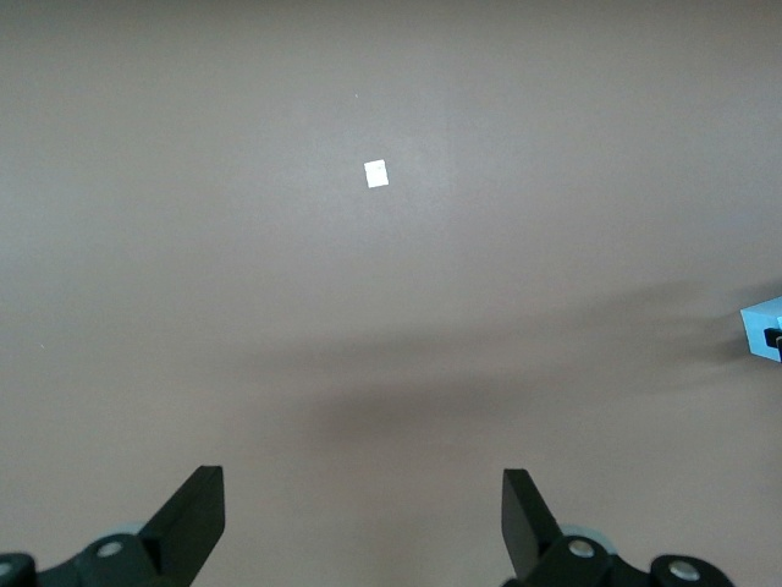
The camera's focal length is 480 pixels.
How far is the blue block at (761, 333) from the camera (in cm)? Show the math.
Physical size ~ 6.4 cm
Endpoints: (761, 303), (761, 355)
Apparent size = 355 - 303 = 52 px
Depth = focal length * physical size / apparent size = 480 * 6.4 / 52 = 59.1 cm
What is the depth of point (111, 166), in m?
0.563
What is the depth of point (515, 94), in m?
0.549
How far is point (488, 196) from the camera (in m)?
0.568
